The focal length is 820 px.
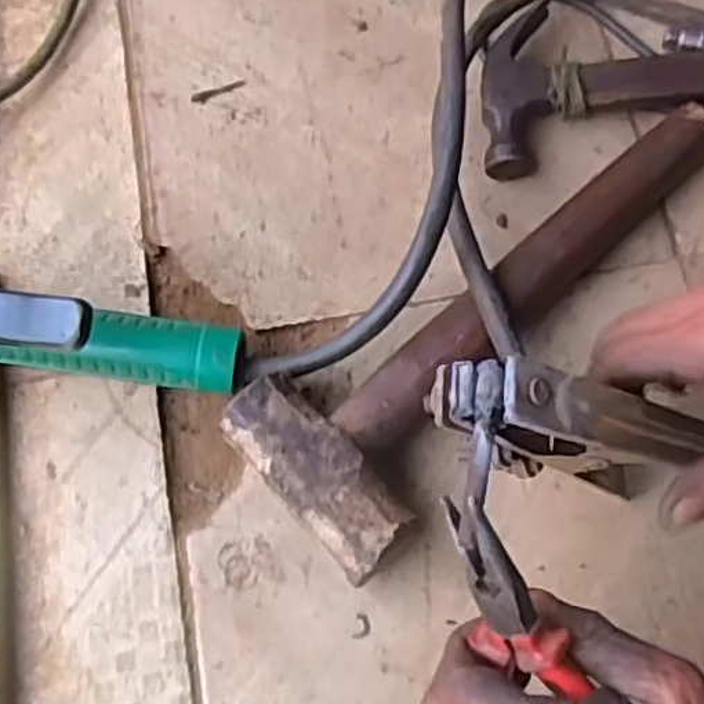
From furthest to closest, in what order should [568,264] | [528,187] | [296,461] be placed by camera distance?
[528,187] > [568,264] > [296,461]

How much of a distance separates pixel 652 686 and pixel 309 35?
0.426 meters

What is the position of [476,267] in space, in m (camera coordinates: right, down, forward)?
(0.065, -0.044, 0.425)

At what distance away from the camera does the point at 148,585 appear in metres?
0.427

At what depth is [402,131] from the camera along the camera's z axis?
1.649 feet

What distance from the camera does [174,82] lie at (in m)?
0.526

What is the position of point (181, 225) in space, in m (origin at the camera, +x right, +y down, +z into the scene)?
(-0.101, -0.075, 0.491)

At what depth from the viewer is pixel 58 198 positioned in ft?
1.658

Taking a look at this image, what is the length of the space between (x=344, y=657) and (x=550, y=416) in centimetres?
18.4

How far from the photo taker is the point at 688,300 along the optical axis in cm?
34.7

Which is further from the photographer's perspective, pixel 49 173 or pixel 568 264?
pixel 49 173

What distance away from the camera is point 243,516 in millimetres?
432

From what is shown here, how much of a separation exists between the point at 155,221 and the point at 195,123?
0.234ft

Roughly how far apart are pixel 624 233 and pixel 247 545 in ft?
0.889

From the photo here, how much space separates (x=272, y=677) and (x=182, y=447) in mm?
130

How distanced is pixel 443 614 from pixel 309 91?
0.321 metres

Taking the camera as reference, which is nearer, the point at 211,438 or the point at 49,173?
the point at 211,438

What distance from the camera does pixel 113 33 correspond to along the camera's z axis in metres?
0.542

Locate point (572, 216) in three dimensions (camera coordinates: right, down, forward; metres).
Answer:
(0.122, -0.075, 0.454)

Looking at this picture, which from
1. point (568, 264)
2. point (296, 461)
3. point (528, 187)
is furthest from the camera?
point (528, 187)

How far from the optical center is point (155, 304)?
0.482 metres

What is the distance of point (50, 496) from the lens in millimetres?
443
